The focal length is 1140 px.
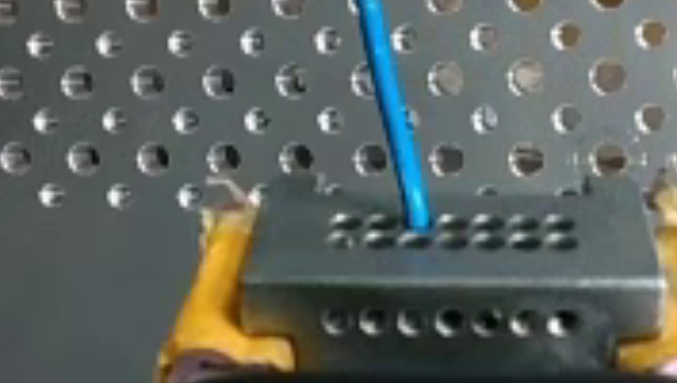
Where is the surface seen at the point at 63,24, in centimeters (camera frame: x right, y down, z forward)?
(-7.2, -4.4, 31.1)

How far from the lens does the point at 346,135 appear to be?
29.2 cm

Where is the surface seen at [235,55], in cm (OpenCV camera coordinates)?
(-2.6, -3.5, 29.7)

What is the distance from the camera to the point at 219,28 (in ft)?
0.98

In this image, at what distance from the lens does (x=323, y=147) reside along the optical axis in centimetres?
29.4

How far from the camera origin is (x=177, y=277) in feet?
1.02

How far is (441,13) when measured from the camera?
11.01 inches

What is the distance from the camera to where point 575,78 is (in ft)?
0.89

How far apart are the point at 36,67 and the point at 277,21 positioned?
0.227ft

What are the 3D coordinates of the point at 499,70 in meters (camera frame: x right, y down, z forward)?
(0.039, -0.030, 0.277)

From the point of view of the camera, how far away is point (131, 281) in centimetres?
31.7

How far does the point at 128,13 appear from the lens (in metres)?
0.30

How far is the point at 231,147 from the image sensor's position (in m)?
0.30

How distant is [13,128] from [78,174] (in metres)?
0.02

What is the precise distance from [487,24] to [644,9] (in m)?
0.04
